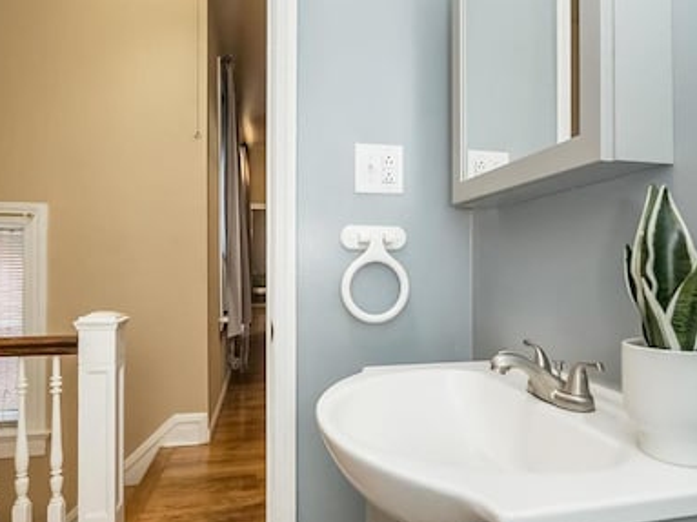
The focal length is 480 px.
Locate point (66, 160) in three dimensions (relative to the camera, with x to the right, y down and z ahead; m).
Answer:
(-1.51, -0.54, 2.71)

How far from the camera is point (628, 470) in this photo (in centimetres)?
49

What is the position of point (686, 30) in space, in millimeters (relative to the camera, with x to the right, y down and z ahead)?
(464, -315, 623)

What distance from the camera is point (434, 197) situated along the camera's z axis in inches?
47.8

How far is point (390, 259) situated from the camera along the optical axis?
115 cm

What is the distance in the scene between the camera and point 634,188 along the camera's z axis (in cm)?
71

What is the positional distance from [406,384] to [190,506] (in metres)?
1.65

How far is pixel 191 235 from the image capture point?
2.84 metres

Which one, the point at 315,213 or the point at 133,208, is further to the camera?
the point at 133,208

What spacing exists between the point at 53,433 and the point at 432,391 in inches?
65.3

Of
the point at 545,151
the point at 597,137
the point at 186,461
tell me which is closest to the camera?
the point at 597,137

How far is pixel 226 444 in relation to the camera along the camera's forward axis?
288 centimetres

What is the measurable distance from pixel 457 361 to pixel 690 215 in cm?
71

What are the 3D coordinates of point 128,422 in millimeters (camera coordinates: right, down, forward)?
(-1169, 873, 2642)

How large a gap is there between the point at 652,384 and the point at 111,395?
74.0 inches

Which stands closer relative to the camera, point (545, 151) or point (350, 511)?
point (545, 151)

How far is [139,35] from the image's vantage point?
2780 mm

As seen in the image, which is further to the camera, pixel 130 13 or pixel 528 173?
pixel 130 13

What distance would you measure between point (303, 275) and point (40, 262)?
7.17ft

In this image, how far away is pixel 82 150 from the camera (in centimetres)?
273

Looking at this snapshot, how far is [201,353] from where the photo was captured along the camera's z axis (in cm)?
289

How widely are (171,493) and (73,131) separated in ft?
6.44

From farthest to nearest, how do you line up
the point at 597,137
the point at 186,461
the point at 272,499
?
the point at 186,461 > the point at 272,499 > the point at 597,137
